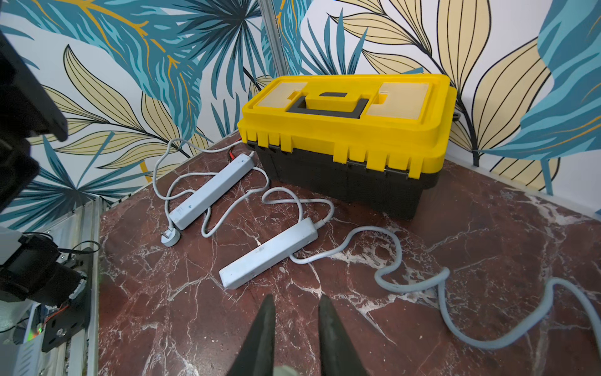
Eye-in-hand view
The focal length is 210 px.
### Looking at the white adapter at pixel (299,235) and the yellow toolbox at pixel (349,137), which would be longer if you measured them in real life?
the yellow toolbox

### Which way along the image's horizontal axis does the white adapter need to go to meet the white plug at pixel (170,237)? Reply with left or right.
left

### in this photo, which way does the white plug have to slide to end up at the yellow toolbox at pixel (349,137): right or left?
right

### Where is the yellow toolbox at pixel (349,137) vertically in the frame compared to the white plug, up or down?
up

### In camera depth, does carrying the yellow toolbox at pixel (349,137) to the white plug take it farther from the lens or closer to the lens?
farther

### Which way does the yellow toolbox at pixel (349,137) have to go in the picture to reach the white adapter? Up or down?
down

